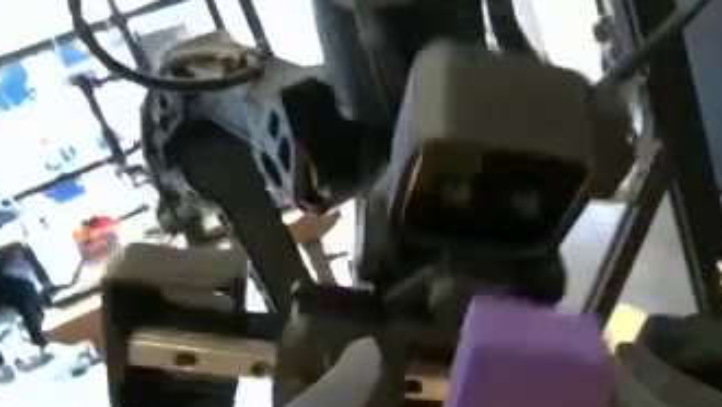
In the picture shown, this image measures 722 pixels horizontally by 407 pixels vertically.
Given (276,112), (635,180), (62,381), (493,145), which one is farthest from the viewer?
(62,381)

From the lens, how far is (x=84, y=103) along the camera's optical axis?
4005mm

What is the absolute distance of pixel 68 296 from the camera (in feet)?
6.299

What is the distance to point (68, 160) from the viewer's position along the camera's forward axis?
4.012 meters

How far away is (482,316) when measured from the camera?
0.115 meters

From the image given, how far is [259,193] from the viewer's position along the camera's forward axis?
1.753 feet

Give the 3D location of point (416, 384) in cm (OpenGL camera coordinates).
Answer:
(1.6, -5.1, -19.5)

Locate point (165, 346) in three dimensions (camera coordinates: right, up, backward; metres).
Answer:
(-0.052, -0.039, -0.193)

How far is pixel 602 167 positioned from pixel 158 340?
126 millimetres

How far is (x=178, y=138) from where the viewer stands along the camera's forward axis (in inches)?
19.79

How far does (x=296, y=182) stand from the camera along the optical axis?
1.003 ft

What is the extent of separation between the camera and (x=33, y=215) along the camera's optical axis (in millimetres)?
3931

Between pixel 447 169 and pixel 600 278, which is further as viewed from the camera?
pixel 600 278

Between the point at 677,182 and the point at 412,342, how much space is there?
493 millimetres

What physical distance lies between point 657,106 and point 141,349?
51.3cm

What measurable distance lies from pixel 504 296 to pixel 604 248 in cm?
46.1

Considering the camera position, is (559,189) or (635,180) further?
(635,180)

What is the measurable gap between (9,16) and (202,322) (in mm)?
4243

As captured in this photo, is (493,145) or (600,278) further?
(600,278)

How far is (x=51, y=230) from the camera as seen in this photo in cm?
395.2

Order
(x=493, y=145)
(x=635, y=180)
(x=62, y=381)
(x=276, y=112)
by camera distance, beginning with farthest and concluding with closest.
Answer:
(x=62, y=381)
(x=635, y=180)
(x=276, y=112)
(x=493, y=145)

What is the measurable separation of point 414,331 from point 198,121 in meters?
0.347

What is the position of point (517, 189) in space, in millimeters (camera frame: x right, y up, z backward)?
(40, 4, -179)
